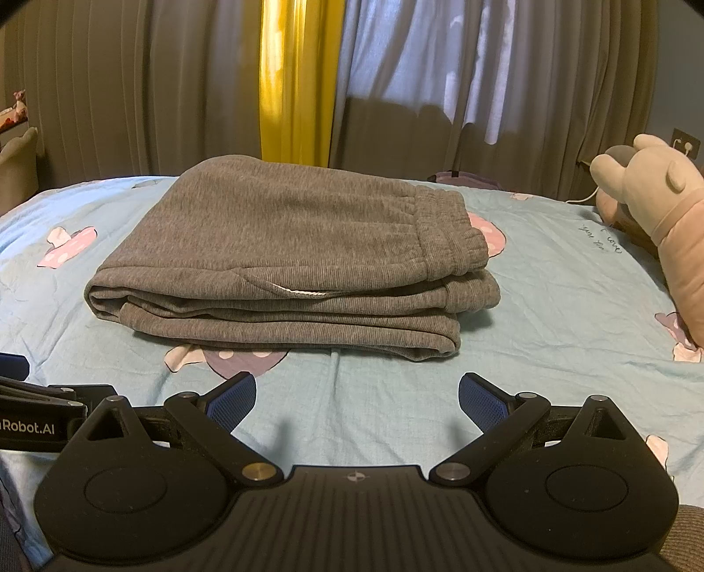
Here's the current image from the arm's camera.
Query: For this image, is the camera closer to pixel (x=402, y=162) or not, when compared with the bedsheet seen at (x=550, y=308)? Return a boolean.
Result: False
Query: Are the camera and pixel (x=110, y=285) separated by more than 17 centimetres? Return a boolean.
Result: True
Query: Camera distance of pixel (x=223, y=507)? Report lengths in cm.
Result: Roughly 4.6 centimetres from the viewpoint.
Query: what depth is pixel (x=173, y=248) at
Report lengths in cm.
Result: 26.6 centimetres or so.
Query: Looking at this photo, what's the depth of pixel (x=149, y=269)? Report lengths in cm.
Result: Roughly 22.7 centimetres.
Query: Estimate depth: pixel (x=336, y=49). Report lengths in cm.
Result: Close to 89.2 centimetres.
